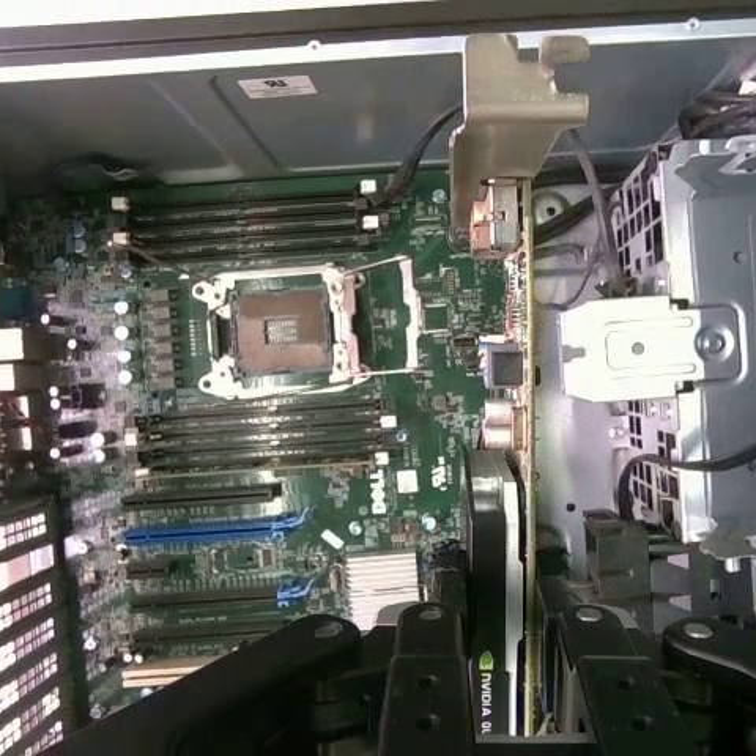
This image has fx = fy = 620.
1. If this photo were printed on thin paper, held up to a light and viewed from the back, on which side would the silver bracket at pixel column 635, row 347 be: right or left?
Left.
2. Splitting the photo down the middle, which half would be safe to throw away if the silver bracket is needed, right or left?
Left.
